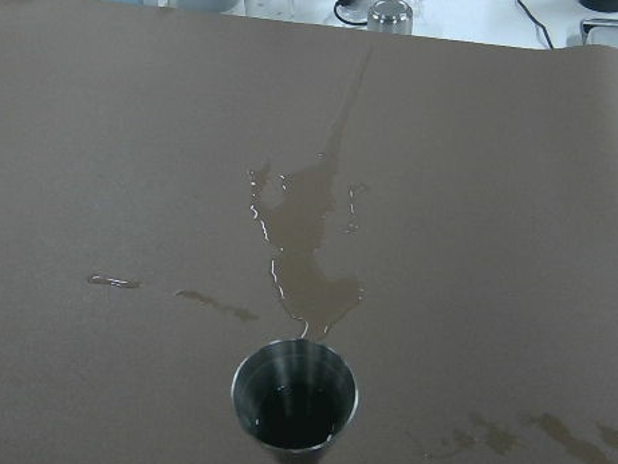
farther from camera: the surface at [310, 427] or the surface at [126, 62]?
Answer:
the surface at [126, 62]
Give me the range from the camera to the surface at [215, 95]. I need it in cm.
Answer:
57.0 centimeters
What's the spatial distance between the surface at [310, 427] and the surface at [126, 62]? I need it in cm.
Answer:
47.0 centimeters
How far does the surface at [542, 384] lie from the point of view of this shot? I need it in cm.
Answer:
35.8 centimeters
